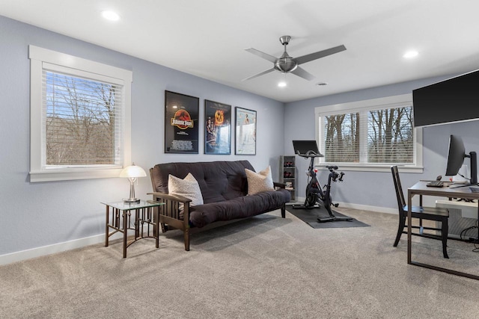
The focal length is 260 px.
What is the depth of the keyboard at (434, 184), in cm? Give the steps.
Edges: (426, 184), (444, 184)
Actual size ≈ 18.4 cm
Size in the image = 444 − 426 = 18 px
Distance = focal length × actual size ÷ size in the image = 260 × 18.4 ÷ 18 = 265.8 cm
